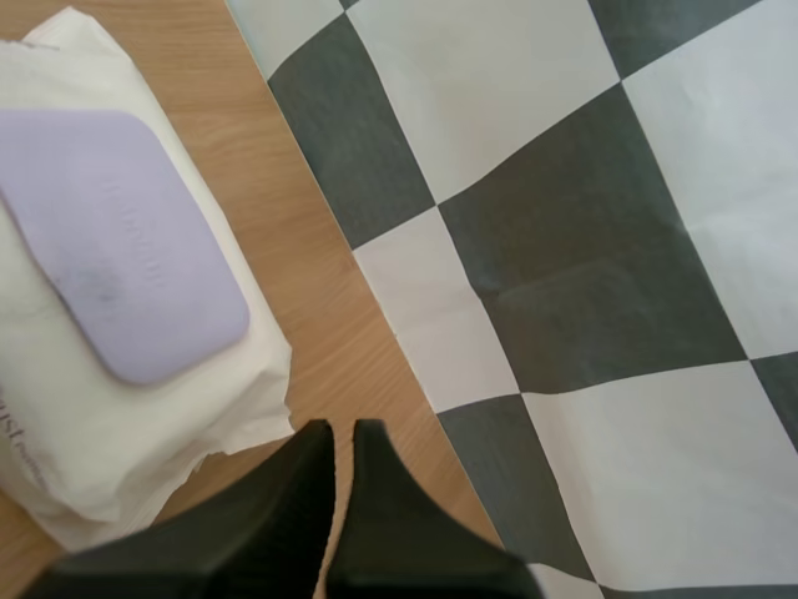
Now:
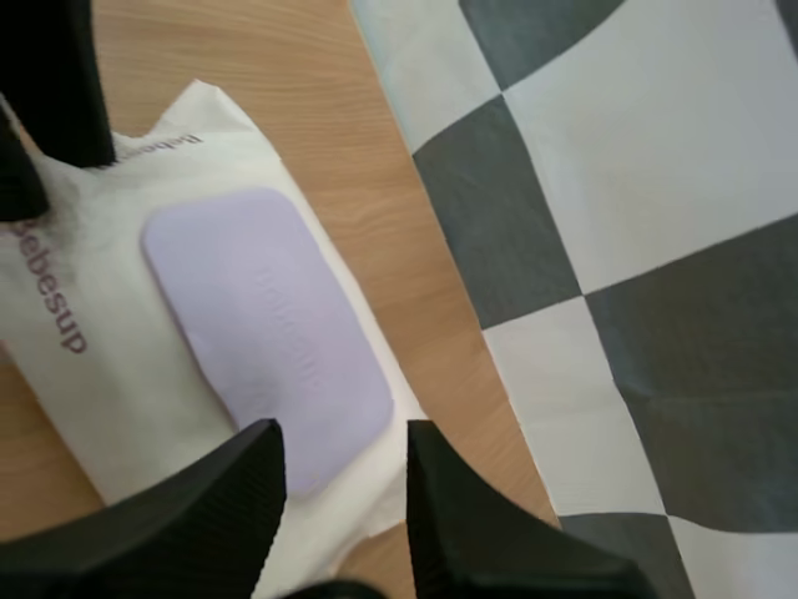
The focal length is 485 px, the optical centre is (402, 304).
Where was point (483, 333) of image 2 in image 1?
[353, 253]
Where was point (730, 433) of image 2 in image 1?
[558, 309]
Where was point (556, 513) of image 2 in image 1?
[434, 411]
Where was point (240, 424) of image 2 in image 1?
[74, 311]
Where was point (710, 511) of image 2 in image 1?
[550, 379]
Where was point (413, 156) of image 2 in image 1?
[268, 82]
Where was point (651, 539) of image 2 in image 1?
[511, 416]
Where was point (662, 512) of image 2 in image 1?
[517, 391]
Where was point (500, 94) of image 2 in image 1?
[344, 12]
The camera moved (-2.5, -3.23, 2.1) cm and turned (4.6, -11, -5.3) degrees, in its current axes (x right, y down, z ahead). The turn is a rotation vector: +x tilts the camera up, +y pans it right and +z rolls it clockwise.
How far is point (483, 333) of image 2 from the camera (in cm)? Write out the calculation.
Same point in image 1: (353, 253)
Lens distortion: small
Without the rotation = (353, 253) rotated by (-4.6, 11, 5.3) degrees = (449, 292)
Parallax in y = 292 - 333 = -41 px
Pixels from centre = 292 - 304 = -12 px
Depth = (focal length · move down - pixels from centre · move ahead) / parallax = (485 · (-3.23) - (-12) · 2.1) / (-41) = (-1566.55 - (-25.2)) / (-41) = -1541.35 / (-41) = 37.6 cm
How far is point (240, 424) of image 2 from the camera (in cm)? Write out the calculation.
Same point in image 1: (74, 311)
Lens distortion: small
Without the rotation = (74, 311) rotated by (-4.6, 11, 5.3) degrees = (194, 324)
Parallax in y = 324 - 424 = -100 px
Pixels from centre = 324 - 304 = 20 px
Depth = (focal length · move down - pixels from centre · move ahead) / parallax = (485 · (-3.23) - 20 · 2.1) / (-100) = (-1566.55 - 42) / (-100) = -1608.55 / (-100) = 16.1 cm
